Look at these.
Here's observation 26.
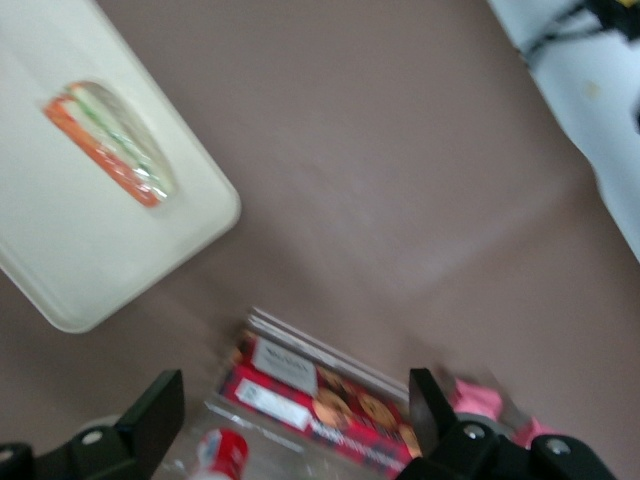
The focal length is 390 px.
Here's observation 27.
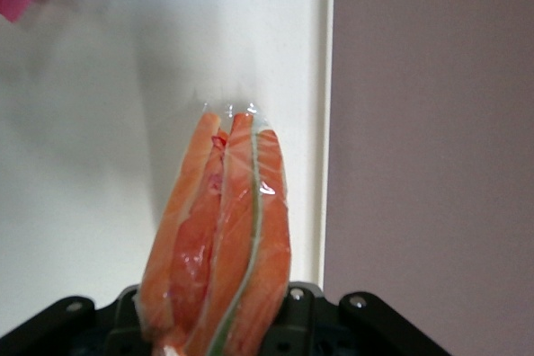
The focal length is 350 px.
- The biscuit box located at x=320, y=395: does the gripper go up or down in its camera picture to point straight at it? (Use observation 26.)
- down
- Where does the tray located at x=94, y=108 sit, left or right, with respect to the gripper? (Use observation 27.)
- left
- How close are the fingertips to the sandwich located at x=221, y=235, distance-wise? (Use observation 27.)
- about 53 mm
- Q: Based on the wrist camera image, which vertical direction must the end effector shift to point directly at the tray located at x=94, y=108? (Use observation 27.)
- up
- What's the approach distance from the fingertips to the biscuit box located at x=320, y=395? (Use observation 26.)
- about 226 mm
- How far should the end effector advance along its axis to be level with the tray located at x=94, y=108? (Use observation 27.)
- about 51 mm
